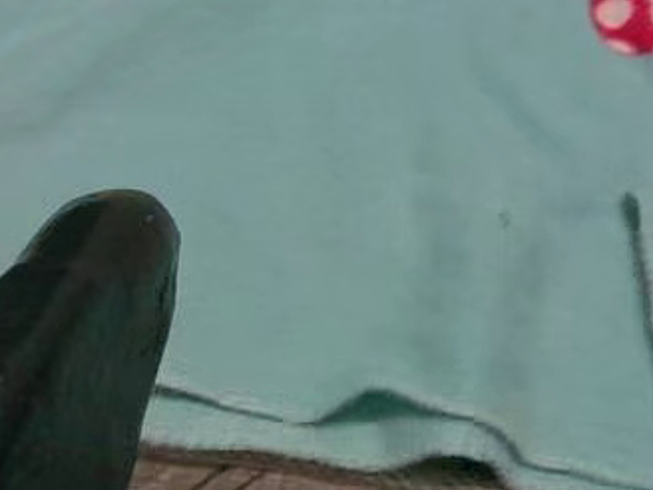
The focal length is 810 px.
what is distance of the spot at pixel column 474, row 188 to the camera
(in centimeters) 31.5 cm
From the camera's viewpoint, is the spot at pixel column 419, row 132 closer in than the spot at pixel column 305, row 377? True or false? false
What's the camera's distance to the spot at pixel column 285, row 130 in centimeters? 31.5 cm
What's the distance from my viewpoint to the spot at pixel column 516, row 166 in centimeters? 32.7 cm
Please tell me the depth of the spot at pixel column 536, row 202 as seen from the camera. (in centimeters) 31.7 cm
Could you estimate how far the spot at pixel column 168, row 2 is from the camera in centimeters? 34.3 cm
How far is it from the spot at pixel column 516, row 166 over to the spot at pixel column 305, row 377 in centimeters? 13.3 cm
